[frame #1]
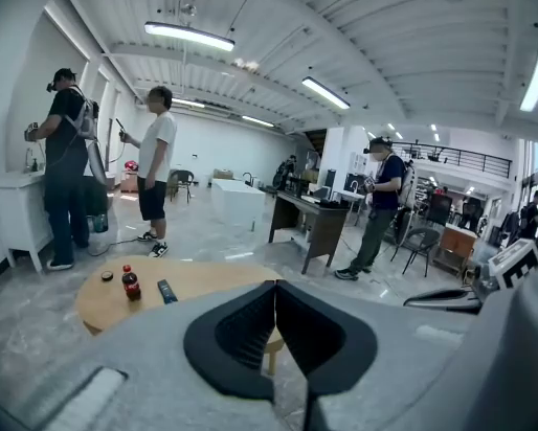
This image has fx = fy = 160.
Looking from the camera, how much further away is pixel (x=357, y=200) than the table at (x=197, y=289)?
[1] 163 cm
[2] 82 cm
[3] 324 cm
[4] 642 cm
[3]
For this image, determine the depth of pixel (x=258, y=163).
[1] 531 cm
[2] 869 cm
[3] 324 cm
[1]
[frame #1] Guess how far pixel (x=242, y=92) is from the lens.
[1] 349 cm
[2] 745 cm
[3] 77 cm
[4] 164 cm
[1]
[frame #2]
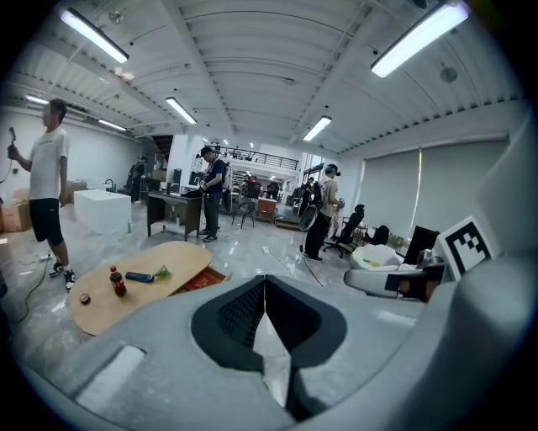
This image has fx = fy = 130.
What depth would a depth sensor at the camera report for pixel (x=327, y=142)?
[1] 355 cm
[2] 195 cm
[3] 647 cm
[1]
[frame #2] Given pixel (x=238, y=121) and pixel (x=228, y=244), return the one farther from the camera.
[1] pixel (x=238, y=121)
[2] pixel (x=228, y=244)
[1]
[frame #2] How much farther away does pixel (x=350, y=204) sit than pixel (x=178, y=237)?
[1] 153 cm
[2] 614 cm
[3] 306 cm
[1]
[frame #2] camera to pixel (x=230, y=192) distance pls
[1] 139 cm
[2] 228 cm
[2]
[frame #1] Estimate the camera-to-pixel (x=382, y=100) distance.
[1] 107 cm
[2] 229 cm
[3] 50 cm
[2]
